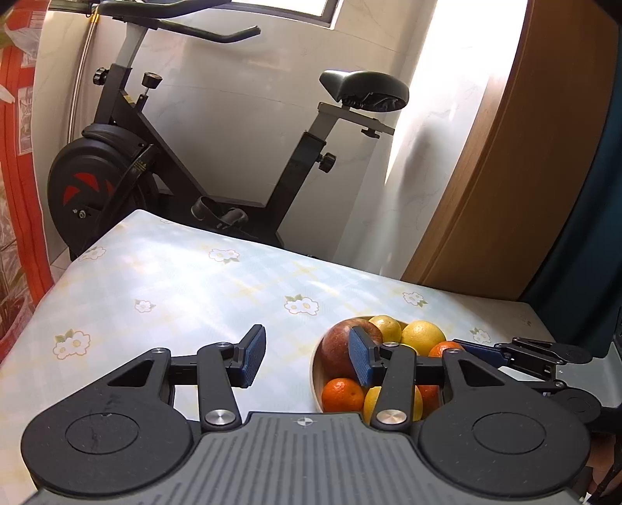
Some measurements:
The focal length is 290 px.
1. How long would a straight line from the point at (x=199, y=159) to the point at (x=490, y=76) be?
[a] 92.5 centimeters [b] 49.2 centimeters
[a] 92.5 centimeters
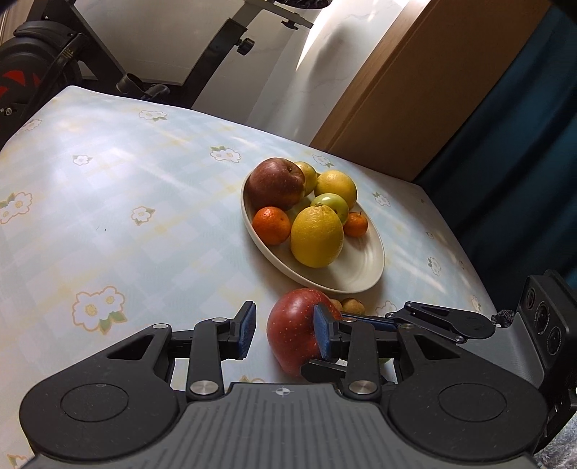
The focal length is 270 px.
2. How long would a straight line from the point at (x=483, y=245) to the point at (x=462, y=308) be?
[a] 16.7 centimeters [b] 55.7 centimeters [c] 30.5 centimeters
[c] 30.5 centimeters
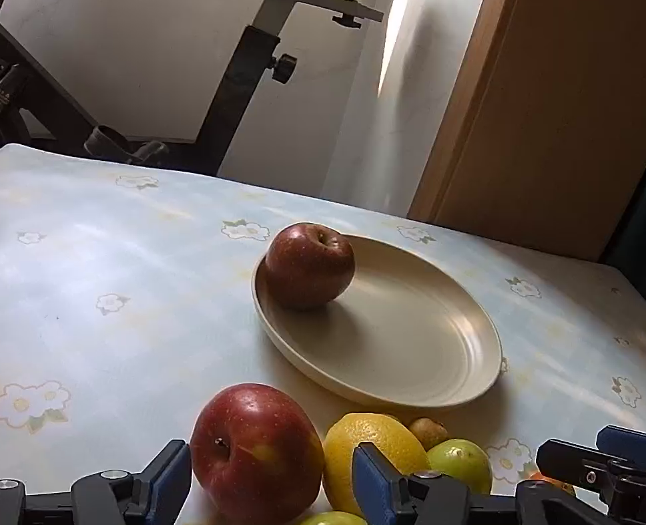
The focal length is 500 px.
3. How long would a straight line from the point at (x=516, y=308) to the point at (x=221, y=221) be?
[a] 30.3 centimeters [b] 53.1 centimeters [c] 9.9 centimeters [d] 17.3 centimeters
[a] 30.3 centimeters
